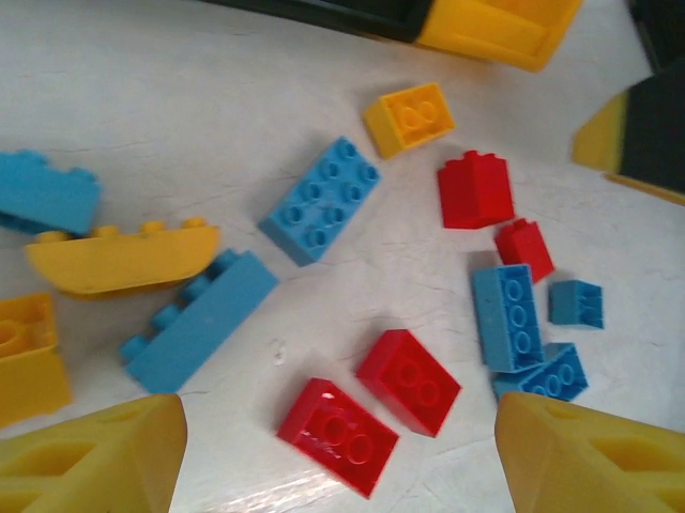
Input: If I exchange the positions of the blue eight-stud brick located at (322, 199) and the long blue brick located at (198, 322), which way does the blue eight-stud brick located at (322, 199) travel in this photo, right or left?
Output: left
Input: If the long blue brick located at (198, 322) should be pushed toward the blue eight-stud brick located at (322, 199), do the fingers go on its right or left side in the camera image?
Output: left
